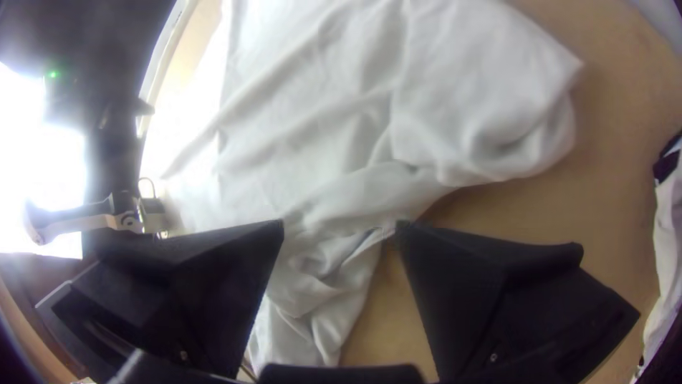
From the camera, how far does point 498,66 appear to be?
15.1cm

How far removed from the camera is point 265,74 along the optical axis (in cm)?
28.3

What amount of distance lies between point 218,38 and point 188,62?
12.5 centimetres

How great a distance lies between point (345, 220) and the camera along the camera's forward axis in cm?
18.4

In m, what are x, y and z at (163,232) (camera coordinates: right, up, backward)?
(-0.426, -0.112, -0.478)

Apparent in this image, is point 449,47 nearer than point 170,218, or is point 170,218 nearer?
point 449,47

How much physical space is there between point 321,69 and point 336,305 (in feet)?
0.82

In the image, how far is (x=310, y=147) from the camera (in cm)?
25.0

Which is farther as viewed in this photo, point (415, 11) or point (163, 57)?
point (163, 57)

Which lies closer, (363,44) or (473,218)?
(473,218)

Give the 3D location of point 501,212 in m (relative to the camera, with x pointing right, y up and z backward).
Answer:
(0.127, -0.020, -0.166)

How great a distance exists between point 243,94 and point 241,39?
0.11 m

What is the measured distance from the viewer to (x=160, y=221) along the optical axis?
45.6cm

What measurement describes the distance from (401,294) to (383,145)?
0.448 ft

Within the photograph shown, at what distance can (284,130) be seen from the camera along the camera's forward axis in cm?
26.7

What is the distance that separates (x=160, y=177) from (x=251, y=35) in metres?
0.41

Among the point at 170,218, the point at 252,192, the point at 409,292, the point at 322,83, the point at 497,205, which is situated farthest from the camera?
the point at 170,218

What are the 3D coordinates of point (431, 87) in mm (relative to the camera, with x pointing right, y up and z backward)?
(75, 84, -179)

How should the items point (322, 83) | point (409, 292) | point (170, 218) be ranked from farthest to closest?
point (170, 218) > point (322, 83) > point (409, 292)

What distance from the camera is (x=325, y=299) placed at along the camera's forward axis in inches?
8.89

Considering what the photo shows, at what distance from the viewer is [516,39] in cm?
14.2

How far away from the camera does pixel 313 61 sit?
0.25 metres

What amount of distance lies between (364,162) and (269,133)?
0.13m
